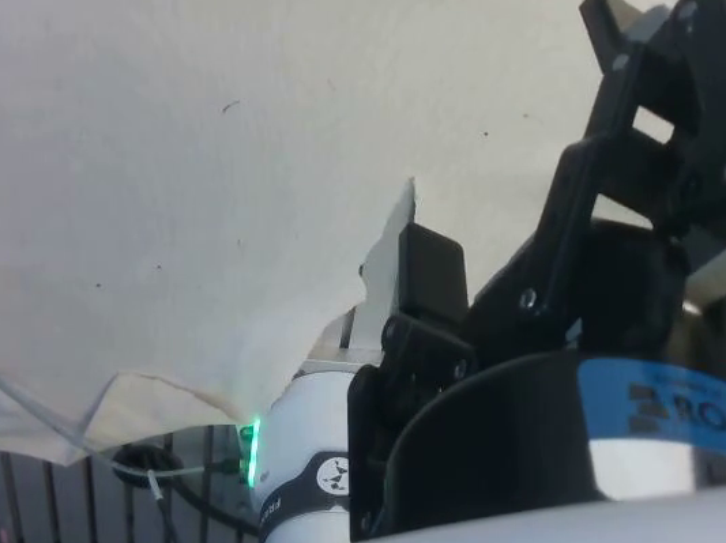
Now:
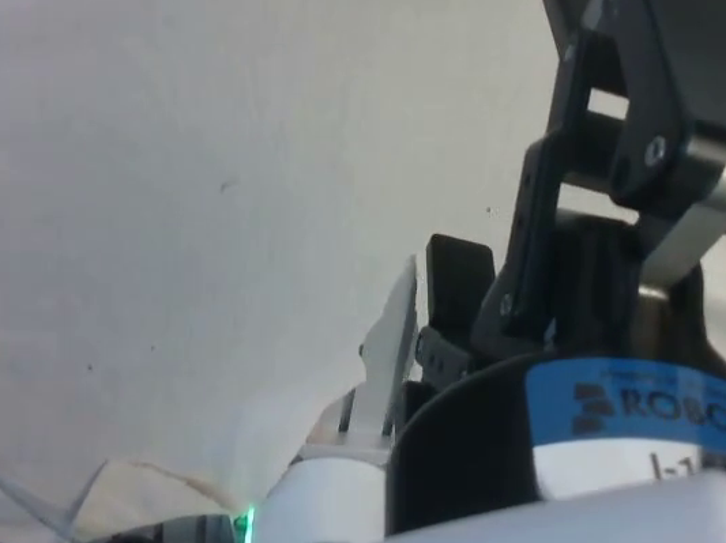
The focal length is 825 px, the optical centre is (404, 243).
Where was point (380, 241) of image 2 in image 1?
[380, 163]
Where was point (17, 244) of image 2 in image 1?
[23, 163]
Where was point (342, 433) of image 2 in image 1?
[343, 349]
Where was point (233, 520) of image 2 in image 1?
[239, 430]
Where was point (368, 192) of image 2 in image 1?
[368, 114]
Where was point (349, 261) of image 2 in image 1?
[349, 183]
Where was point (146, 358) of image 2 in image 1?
[152, 276]
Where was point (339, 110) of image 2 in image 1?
[339, 31]
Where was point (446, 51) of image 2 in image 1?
out of view
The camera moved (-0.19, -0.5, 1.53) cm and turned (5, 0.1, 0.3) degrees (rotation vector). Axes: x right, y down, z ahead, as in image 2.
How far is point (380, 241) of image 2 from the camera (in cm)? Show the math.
Match in image 1: (380, 163)
Lens distortion: small
Corrected for the turn = (380, 163) rotated by (-5, -0.1, -0.3) degrees = (378, 235)
Shift in y = 235 - 241 = -6 px, too small to triangulate
Depth ≈ 64.7 cm
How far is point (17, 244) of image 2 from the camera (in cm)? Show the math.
Match in image 1: (23, 163)
Lens distortion: small
Corrected for the turn = (23, 163) rotated by (-5, -0.1, -0.3) degrees = (23, 237)
Shift in y = 237 - 244 = -7 px, too small to triangulate
Depth ≈ 64.0 cm
